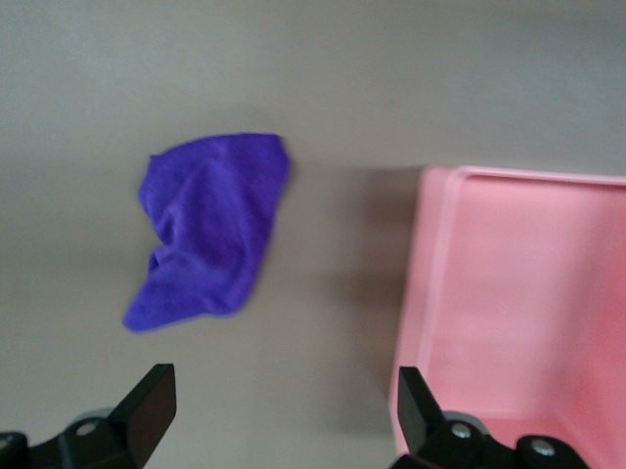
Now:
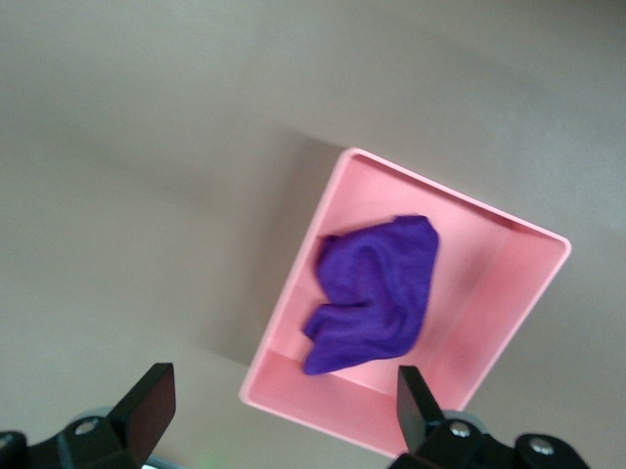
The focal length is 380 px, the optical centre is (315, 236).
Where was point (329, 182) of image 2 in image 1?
[410, 210]
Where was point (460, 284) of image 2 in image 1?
[588, 272]
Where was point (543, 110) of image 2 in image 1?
out of view
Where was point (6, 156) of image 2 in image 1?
[44, 304]
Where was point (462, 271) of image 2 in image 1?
[586, 256]
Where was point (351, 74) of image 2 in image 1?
[403, 84]
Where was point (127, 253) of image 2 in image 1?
[207, 362]
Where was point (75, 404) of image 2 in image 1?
out of view
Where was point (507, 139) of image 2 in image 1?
[599, 94]
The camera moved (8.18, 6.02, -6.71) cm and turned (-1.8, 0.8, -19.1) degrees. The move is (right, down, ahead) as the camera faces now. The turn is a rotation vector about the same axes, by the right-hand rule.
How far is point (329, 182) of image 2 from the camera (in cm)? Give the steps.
Match in image 1: (410, 210)
Lens distortion: small
Without the rotation = (410, 210) rotated by (1.8, -0.8, 19.1) degrees = (410, 230)
Disparity in x = 410 − 329 = 81 px
Pixels from centre = 410 − 315 = 95 px
Depth = (focal length × move right − pixels from centre × move ahead) / disparity = (380 × 8.18 − 95 × (-6.71)) / 81 = (3108.4 − (-637.45)) / 81 = 3745.85 / 81 = 46.2 cm
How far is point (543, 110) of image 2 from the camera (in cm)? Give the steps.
Match in image 1: out of view, so can't triangulate
Depth ≈ 42.0 cm
